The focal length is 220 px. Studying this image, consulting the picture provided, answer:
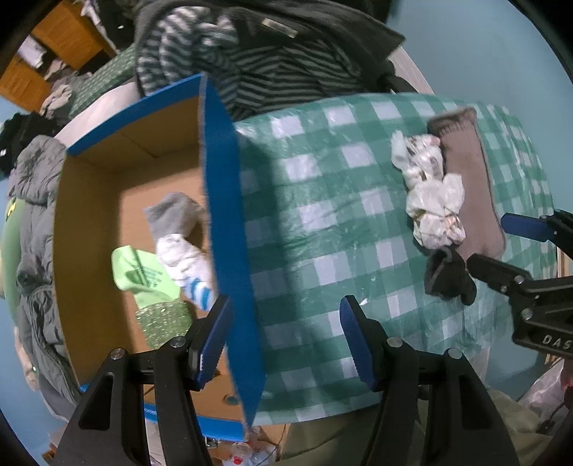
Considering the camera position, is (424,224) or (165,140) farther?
(165,140)

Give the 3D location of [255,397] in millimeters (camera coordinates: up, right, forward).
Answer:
(-136, -26, 156)

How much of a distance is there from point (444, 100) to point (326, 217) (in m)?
0.301

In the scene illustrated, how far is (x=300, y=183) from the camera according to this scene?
238 millimetres

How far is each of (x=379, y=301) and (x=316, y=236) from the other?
3.96 inches

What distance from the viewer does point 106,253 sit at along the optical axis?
241 millimetres

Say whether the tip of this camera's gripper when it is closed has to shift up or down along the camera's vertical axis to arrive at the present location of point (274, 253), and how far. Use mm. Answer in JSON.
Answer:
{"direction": "up", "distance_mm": 22}

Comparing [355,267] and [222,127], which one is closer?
[222,127]

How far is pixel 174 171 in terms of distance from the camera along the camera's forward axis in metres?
0.252

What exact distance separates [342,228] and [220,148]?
0.479 feet

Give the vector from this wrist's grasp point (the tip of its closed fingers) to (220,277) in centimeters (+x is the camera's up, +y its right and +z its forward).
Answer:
(1.2, -4.0, 0.1)

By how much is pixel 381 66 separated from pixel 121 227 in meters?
0.548

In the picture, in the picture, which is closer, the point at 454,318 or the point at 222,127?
the point at 222,127

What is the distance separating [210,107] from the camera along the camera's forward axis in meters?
0.149

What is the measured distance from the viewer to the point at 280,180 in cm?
24.0

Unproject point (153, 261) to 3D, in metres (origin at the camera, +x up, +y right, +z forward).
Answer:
(-0.026, -0.168, 0.244)

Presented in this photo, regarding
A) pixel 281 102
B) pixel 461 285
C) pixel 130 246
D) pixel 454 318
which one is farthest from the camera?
pixel 281 102

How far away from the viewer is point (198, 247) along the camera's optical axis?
9.41 inches

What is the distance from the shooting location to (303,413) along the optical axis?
0.699ft

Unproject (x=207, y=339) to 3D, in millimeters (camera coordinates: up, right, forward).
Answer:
(-39, -31, 77)

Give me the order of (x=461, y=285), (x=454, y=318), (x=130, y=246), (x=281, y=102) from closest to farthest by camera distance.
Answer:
(x=461, y=285) < (x=454, y=318) < (x=130, y=246) < (x=281, y=102)

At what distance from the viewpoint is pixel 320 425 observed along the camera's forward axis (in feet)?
0.669

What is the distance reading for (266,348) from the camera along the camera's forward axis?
0.225m

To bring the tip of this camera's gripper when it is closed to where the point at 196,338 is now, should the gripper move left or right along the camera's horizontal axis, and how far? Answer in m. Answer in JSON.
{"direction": "left", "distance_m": 0.035}

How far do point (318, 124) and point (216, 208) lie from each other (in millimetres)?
179

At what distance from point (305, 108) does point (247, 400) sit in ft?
1.039

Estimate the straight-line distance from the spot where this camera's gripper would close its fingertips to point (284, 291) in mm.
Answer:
101
